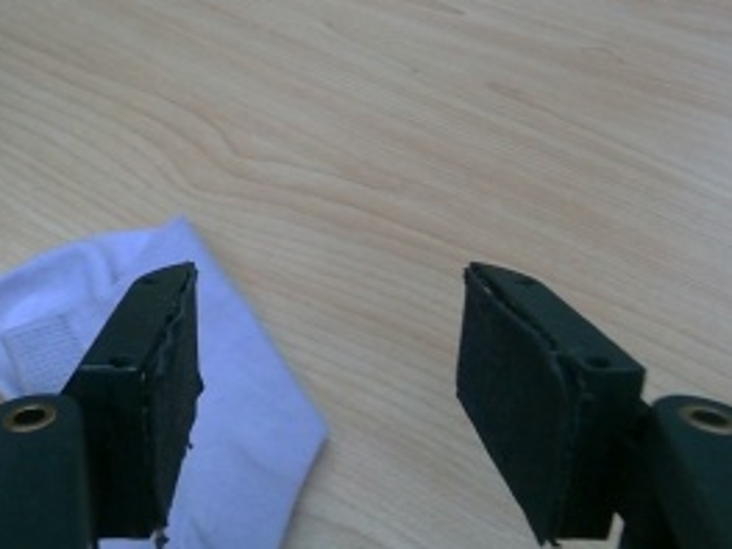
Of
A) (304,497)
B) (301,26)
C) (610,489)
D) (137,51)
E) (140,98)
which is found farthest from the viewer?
(301,26)

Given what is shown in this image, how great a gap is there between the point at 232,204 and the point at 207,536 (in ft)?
0.395

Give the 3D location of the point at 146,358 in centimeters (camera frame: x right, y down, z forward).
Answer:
(-2.7, 1.0, 7.1)

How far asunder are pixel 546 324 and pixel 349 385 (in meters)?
0.110

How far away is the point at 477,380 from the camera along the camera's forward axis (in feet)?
0.331

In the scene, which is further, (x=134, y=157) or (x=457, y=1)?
(x=457, y=1)

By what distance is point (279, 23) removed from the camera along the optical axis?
30.6 centimetres

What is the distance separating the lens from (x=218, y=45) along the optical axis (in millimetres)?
288

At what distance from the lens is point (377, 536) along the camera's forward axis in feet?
0.528

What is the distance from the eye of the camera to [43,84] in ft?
0.841

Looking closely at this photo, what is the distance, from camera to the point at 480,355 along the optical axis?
0.100 meters

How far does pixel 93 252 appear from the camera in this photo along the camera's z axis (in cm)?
19.2

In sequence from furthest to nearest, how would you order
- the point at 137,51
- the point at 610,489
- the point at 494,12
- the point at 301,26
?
1. the point at 494,12
2. the point at 301,26
3. the point at 137,51
4. the point at 610,489

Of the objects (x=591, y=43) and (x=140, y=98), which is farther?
(x=591, y=43)

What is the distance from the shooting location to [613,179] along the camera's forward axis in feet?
0.853

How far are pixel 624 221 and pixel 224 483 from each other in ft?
0.584

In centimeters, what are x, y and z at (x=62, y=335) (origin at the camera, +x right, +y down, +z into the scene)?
(-9.4, 1.9, 17.6)

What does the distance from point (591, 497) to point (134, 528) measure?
5.6 centimetres

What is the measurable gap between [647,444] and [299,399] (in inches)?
4.45

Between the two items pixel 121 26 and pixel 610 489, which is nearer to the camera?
pixel 610 489

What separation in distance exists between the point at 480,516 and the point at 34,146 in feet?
0.700

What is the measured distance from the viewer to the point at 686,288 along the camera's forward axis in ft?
0.751

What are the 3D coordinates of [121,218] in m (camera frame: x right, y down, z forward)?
(-0.091, -0.021, 0.214)
